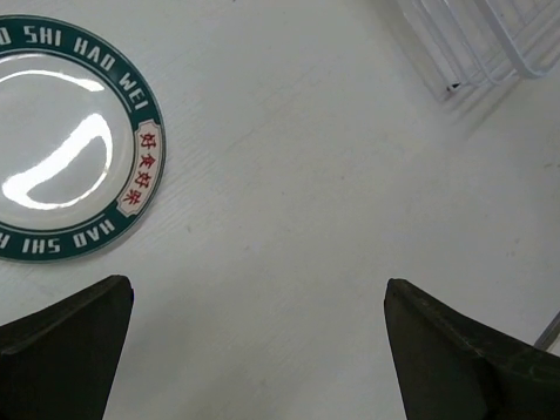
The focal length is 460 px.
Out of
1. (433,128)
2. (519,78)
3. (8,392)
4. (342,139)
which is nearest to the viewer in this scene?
(8,392)

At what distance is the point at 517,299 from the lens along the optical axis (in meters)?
0.518

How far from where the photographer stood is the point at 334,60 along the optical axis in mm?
453

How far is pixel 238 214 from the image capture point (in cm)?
40.7

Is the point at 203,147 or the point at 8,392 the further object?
the point at 203,147

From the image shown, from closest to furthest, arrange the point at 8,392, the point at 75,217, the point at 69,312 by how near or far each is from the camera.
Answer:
1. the point at 8,392
2. the point at 69,312
3. the point at 75,217

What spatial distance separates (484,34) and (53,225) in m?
0.486

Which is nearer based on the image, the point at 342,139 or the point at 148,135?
the point at 148,135

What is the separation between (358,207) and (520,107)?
24.8cm

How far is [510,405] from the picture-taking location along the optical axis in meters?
0.069

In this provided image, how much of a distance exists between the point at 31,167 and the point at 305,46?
26.4 cm

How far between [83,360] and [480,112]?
50.8 cm

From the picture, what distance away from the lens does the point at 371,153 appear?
1.512 ft

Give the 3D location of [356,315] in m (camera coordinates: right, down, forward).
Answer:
(0.073, 0.101, 0.441)

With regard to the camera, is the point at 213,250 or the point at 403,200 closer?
the point at 213,250

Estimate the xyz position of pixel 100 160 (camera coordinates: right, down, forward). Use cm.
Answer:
(-14.3, -4.0, 36.7)

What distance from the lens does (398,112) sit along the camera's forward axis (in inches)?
18.76

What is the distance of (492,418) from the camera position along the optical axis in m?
0.075

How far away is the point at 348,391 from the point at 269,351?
0.092 meters

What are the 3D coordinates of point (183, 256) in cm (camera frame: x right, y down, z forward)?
(-8.1, 3.9, 38.6)

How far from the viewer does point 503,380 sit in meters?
0.071

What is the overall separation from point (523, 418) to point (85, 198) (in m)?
0.352

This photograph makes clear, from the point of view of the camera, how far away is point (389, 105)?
0.473m
